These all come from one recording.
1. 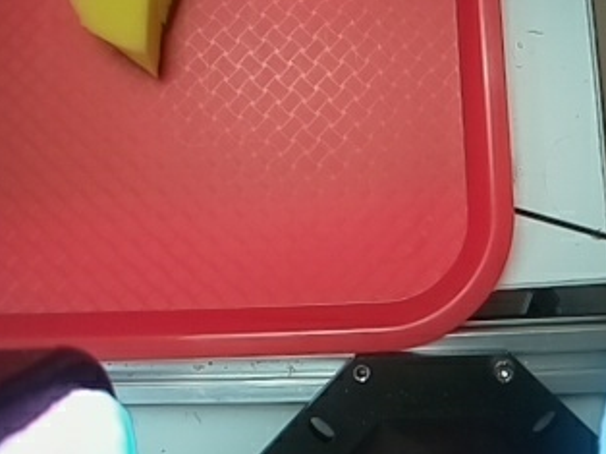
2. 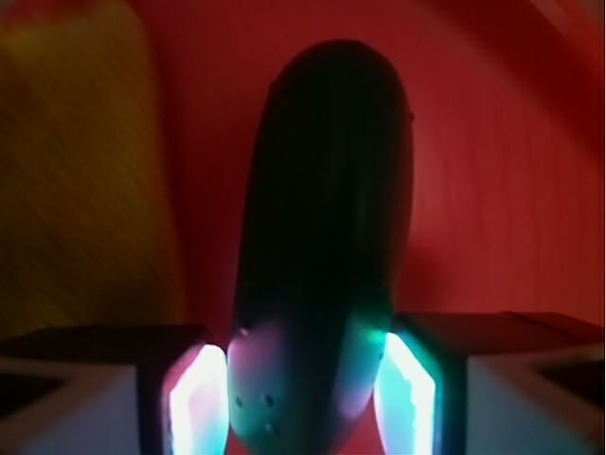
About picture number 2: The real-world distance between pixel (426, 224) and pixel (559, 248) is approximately 0.06 meters.
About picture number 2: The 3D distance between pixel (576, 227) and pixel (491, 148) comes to 0.05 meters.
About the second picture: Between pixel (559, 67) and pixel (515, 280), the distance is 0.08 meters.
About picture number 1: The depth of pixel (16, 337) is 0.30 meters.
